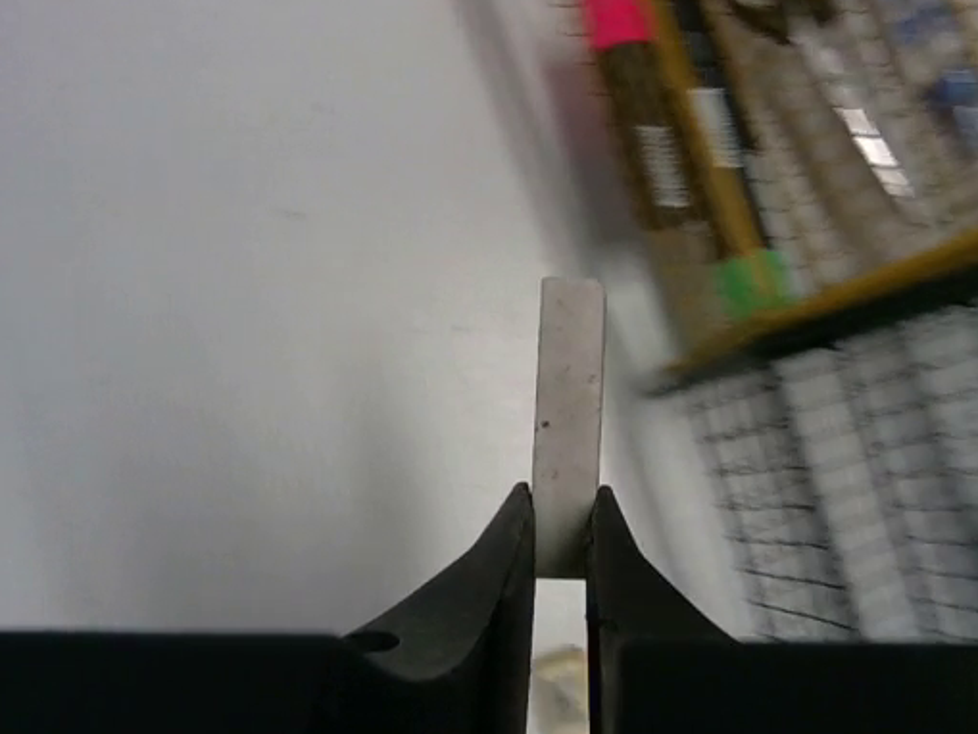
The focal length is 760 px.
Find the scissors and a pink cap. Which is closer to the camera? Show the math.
Scissors: at (800, 16), depth ≈ 33.5 cm
Pink cap: at (617, 20), depth ≈ 29.5 cm
Compare the depths: 29.5 < 33.5
Closer: pink cap
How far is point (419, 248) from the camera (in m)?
0.32
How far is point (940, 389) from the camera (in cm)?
36.6
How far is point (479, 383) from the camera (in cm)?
32.0
